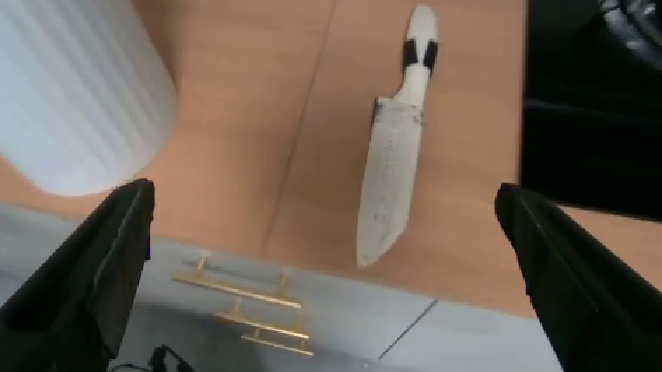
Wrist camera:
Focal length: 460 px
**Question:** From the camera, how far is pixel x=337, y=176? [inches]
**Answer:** The depth is 16.4 in.

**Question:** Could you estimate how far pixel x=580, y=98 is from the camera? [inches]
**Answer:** About 18.2 in.

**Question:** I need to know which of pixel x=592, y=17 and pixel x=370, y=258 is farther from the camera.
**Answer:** Pixel x=592, y=17 sits farther back.

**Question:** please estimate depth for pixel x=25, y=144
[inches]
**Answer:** 12.4 in.

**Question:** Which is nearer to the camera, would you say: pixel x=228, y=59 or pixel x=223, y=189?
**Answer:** The nearer one is pixel x=223, y=189.

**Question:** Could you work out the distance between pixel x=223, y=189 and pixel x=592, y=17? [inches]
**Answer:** Close to 16.9 in.

